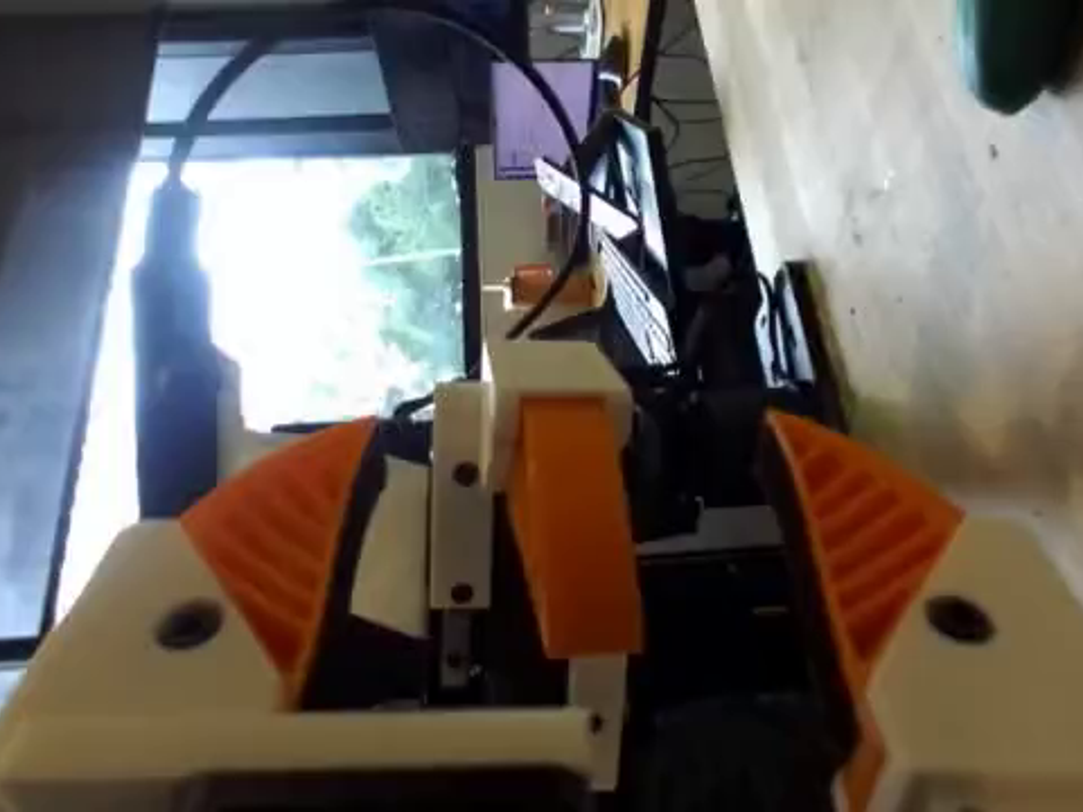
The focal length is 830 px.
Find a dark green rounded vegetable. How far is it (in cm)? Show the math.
Pixel: (1039, 48)
Opposite edges: (962, 57), (1079, 57)
Span in the image = 1079 - 962 = 117 px
Real span ~ 3.2 cm
Depth = focal length * real span / span in the image = 830 * 3.2 / 117 = 22.7 cm
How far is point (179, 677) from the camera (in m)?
0.103
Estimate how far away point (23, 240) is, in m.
2.295
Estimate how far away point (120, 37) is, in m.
2.474
